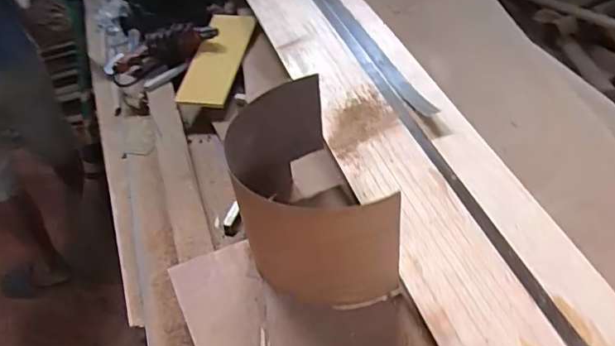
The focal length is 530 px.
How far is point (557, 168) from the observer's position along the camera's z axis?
3.100 ft

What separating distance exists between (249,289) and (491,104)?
694mm

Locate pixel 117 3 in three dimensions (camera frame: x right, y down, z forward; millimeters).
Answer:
(-561, -499, 1549)

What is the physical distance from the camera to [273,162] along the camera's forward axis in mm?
936

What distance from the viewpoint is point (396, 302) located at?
2.714ft

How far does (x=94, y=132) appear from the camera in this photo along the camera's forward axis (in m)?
1.565

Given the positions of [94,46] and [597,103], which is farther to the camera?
[94,46]

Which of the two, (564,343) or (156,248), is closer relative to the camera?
(564,343)

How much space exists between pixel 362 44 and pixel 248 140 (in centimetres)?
45.2

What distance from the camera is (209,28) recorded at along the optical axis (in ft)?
4.420

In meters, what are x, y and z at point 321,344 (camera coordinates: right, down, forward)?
(0.021, 0.253, 0.775)

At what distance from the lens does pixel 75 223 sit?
1.973 meters

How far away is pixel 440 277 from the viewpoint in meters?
0.815

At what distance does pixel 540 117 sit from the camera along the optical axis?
1.043 m

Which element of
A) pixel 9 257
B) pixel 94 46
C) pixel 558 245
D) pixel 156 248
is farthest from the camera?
pixel 9 257

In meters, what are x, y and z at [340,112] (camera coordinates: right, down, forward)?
(0.068, -0.124, 1.073)

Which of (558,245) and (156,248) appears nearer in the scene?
(558,245)

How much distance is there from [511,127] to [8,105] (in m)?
1.309

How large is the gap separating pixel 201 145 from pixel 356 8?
0.568 meters

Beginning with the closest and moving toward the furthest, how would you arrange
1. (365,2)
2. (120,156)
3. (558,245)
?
(558,245) → (120,156) → (365,2)

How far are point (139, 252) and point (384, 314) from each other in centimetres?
51.7

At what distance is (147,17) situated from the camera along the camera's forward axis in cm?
149.3

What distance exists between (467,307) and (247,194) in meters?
0.364
